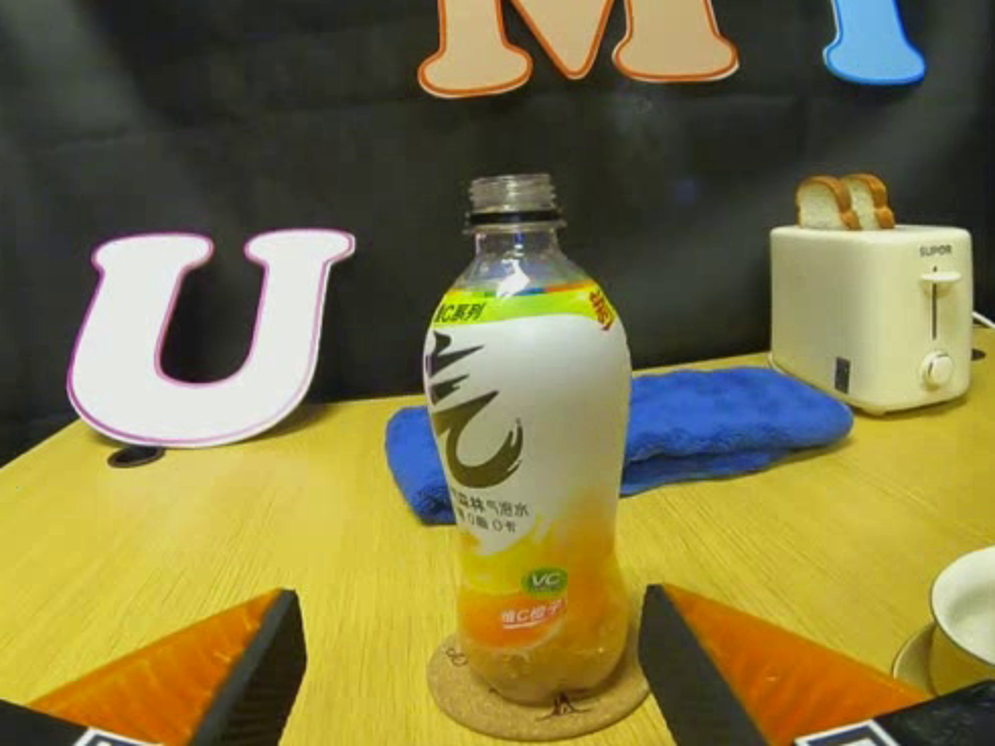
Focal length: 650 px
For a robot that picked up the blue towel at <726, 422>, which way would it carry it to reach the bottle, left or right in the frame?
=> left
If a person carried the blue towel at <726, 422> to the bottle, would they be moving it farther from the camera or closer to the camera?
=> closer
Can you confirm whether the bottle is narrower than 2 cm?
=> No.
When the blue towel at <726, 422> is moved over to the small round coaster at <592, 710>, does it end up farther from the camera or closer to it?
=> closer
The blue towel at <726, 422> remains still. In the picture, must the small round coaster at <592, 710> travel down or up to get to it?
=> up
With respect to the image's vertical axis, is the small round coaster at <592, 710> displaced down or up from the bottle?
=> down
